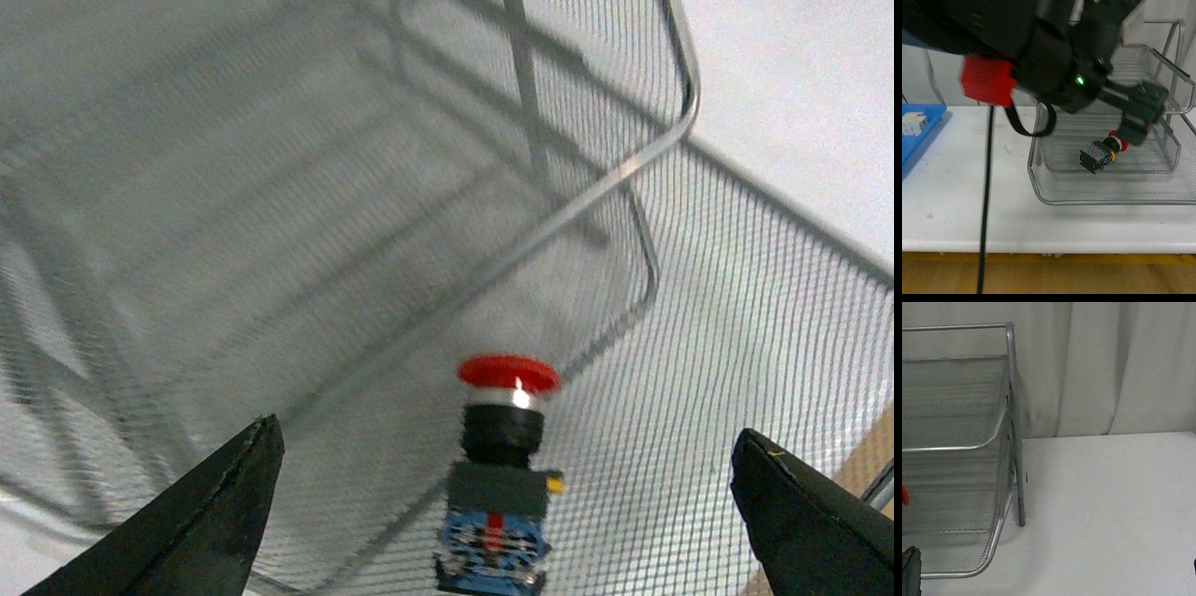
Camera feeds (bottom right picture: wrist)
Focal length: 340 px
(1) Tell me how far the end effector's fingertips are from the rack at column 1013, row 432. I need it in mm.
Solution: 389
